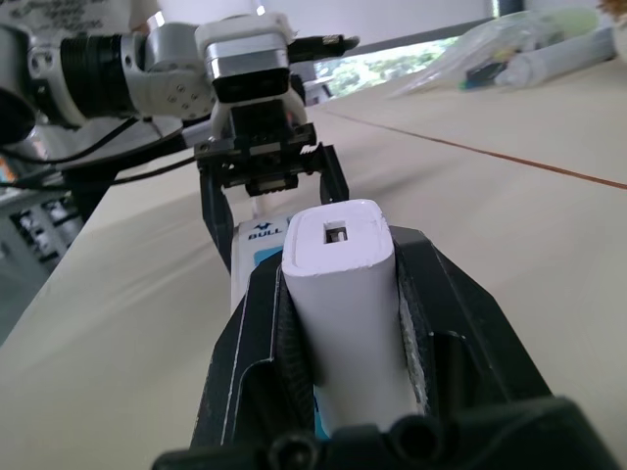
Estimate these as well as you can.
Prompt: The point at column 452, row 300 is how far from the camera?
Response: Roughly 6.3 cm.

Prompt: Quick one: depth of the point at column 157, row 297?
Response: Roughly 24.9 cm.

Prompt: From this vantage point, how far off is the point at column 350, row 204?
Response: Roughly 8.6 cm.

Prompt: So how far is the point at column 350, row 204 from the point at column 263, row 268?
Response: Roughly 2.4 cm.

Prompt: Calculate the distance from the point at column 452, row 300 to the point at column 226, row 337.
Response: Roughly 3.8 cm.

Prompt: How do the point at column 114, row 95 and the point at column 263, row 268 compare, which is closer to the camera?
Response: The point at column 263, row 268.

